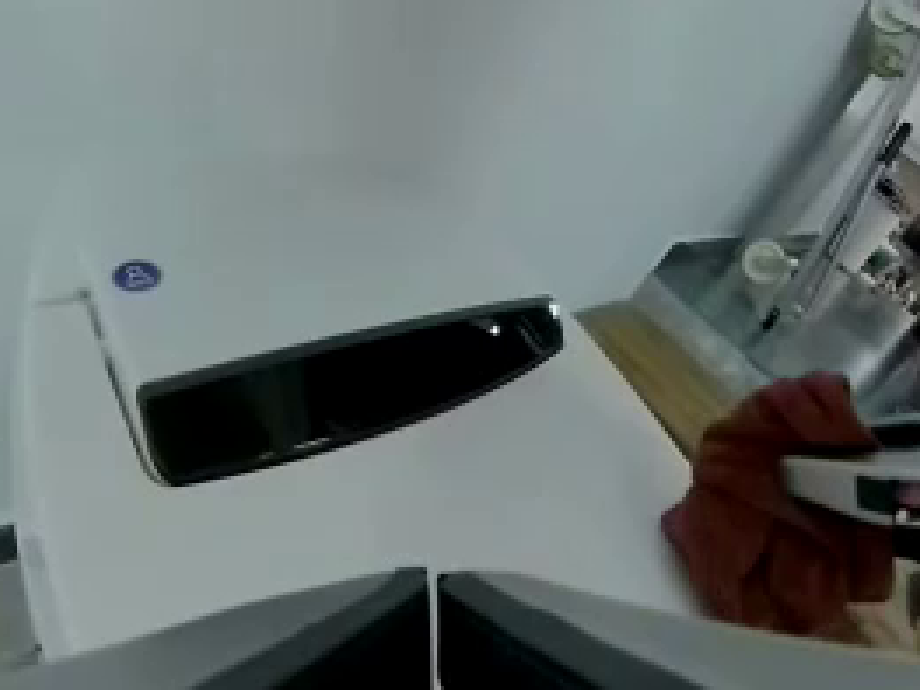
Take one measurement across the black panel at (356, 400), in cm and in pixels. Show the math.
Physical size ≈ 5.0 cm
Edges: (341, 337), (366, 439)
Size in pixels = √((366 − 341)² + (439 − 337)²) = 105 px
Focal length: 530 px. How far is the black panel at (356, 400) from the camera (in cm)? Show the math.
Distance = focal length × physical size ÷ size in pixels = 530 × 5.0 ÷ 105 = 25.2 cm
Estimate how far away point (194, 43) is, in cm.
30.0
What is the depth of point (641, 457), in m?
0.362
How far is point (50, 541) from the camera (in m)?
0.150
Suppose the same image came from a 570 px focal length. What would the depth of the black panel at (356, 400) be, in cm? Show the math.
Distance = focal length × physical size ÷ size in pixels = 570 × 5.0 ÷ 105 = 27.1 cm
